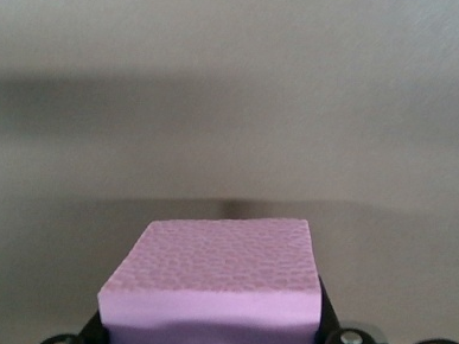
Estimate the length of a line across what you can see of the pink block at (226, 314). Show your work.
True size ≈ 5.6 cm
Edges: (101, 314), (319, 314)
Apparent size = 319 - 101 = 218 px
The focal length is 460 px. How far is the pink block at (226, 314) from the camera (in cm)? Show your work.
Distance = focal length · true size / apparent size = 460 · 5.6 / 218 = 11.8 cm
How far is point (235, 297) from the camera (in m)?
0.11
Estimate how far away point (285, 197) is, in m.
0.21
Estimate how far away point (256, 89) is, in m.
0.21
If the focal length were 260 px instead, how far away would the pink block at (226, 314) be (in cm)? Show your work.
Distance = focal length · true size / apparent size = 260 · 5.6 / 218 = 6.7 cm
